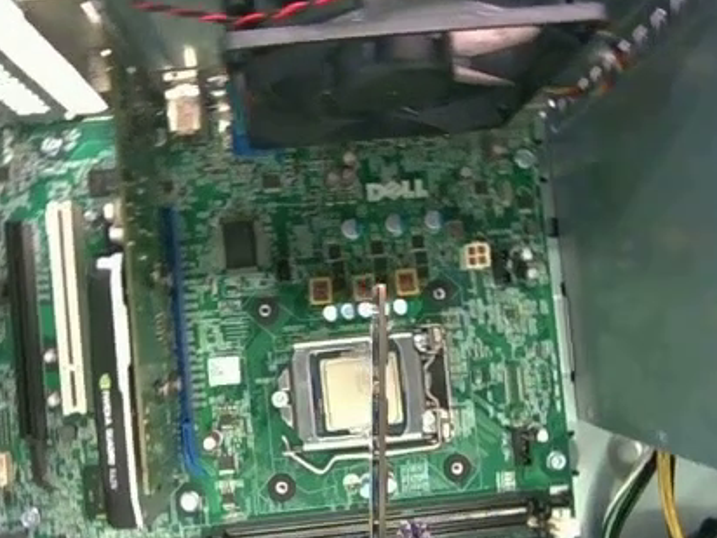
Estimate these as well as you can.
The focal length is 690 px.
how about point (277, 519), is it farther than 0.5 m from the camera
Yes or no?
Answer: No
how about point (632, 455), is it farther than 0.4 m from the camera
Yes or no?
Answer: No
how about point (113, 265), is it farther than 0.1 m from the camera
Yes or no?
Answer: Yes
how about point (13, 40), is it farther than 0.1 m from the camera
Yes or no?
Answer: Yes
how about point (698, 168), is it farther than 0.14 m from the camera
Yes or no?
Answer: Yes
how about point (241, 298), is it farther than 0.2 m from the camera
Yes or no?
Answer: Yes
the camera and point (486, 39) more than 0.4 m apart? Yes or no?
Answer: No
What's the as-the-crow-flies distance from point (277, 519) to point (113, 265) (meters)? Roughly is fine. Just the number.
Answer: 0.13
